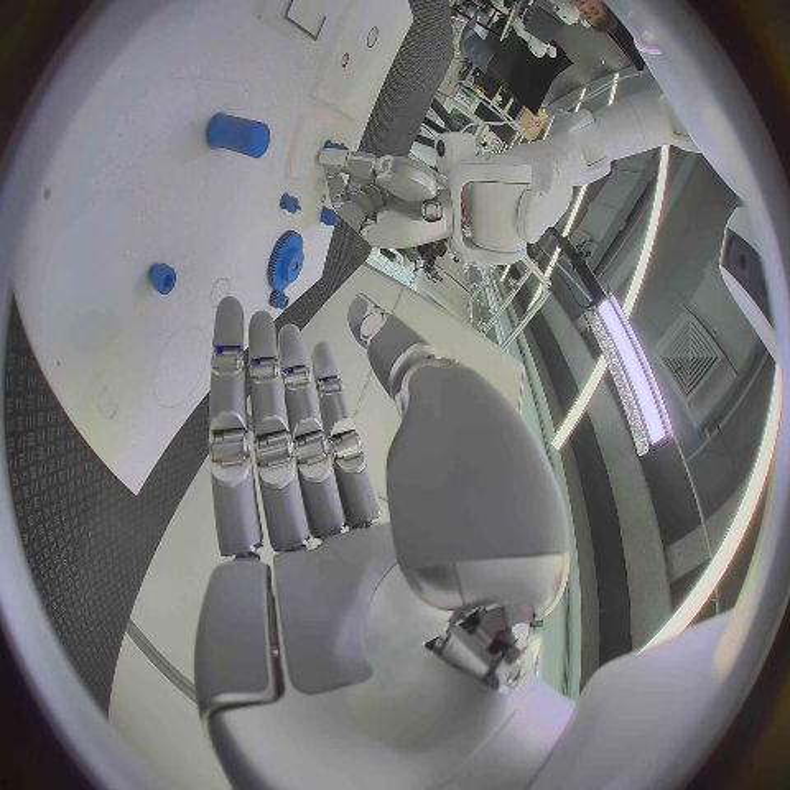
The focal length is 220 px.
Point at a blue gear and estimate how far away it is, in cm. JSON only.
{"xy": [287, 262], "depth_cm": 22.9}
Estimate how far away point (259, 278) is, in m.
0.212
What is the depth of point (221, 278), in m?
0.153
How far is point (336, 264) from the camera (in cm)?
47.8
